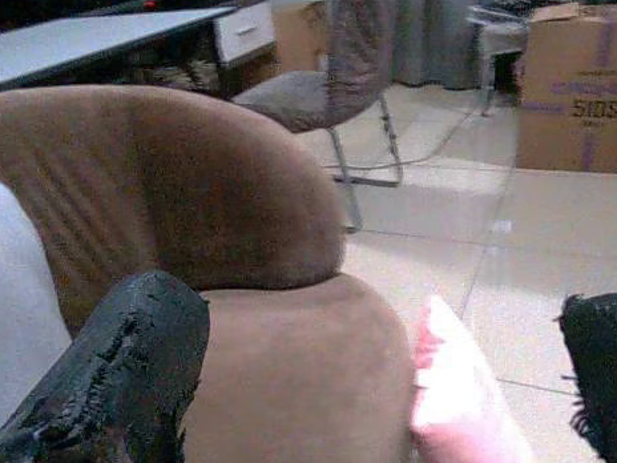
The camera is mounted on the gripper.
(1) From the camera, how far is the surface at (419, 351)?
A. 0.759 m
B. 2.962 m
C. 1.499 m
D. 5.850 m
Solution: A
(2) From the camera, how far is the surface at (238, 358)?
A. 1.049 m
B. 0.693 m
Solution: B
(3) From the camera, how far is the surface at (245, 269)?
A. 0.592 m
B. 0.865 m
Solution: B
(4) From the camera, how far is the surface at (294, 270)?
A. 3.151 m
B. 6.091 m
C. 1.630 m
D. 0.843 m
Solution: D
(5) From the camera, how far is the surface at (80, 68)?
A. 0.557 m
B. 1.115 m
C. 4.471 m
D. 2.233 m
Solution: B
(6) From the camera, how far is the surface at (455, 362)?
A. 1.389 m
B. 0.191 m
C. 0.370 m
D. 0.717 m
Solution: D
